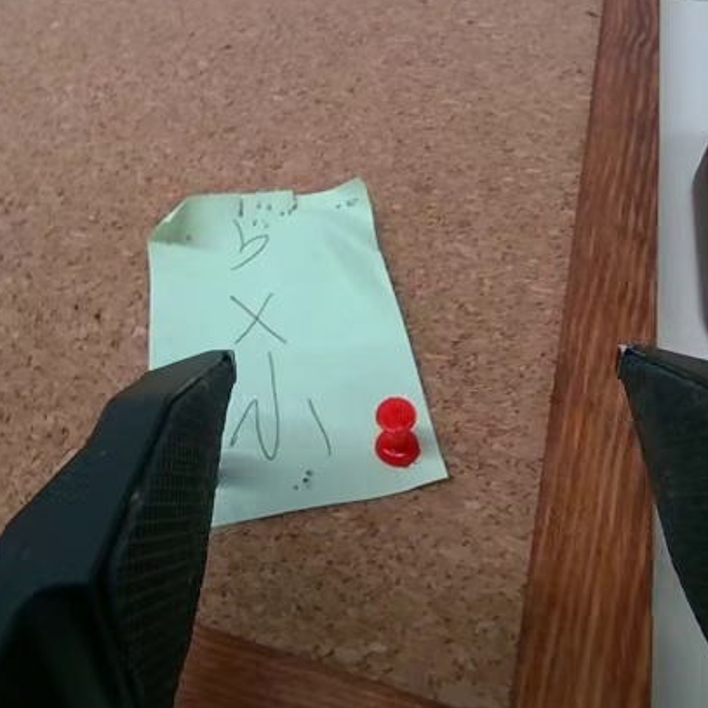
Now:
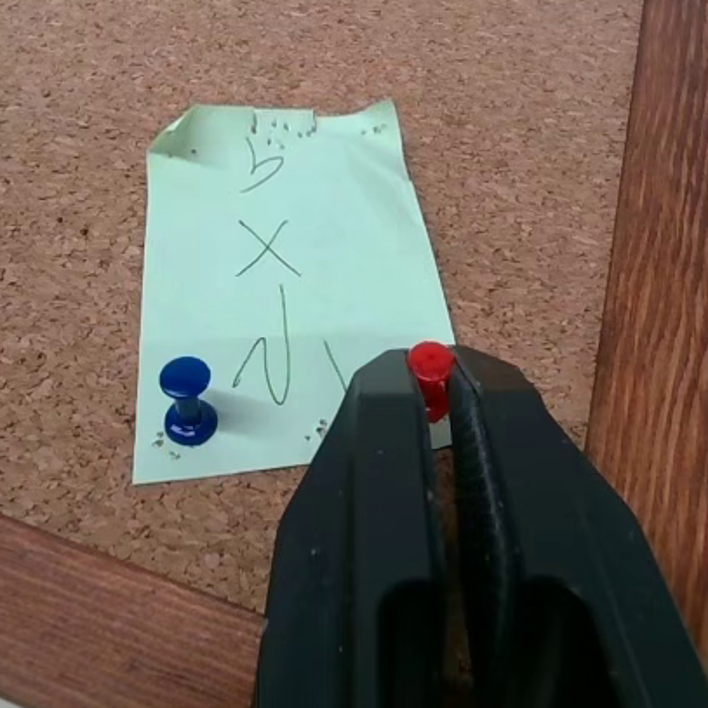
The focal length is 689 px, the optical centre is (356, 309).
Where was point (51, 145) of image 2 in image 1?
[66, 239]
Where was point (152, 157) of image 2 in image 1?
[152, 245]
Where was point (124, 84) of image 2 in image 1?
[127, 178]
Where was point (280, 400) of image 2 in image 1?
[271, 456]
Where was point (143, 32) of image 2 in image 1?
[142, 127]
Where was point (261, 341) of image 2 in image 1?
[254, 403]
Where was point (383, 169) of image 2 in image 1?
[355, 240]
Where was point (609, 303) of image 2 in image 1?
[562, 347]
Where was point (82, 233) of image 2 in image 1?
[96, 318]
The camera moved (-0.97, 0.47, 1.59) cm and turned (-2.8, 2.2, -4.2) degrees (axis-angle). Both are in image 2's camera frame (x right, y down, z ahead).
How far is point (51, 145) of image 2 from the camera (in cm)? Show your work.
In image 1: (66, 239)
Lens distortion: small
Corrected for the turn = (66, 239) rotated by (2.8, -2.2, 4.2) degrees = (40, 181)
Disparity in y = 181 - 145 = 36 px
Pixels from centre = 181 - 309 = -128 px
Depth = (focal length * move down - pixels from centre * move ahead) / disparity = (689 * 0.47 - (-128) * 1.59) / 36 = (323.83 - (-203.52)) / 36 = 527.35 / 36 = 14.6 cm
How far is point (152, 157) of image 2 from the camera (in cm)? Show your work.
In image 1: (152, 245)
Lens distortion: small
Corrected for the turn = (152, 245) rotated by (2.8, -2.2, 4.2) degrees = (128, 194)
Disparity in y = 194 - 157 = 37 px
Pixels from centre = 194 - 309 = -115 px
Depth = (focal length * move down - pixels from centre * move ahead) / disparity = (689 * 0.47 - (-115) * 1.59) / 37 = (323.83 - (-182.85)) / 37 = 506.68 / 37 = 13.7 cm
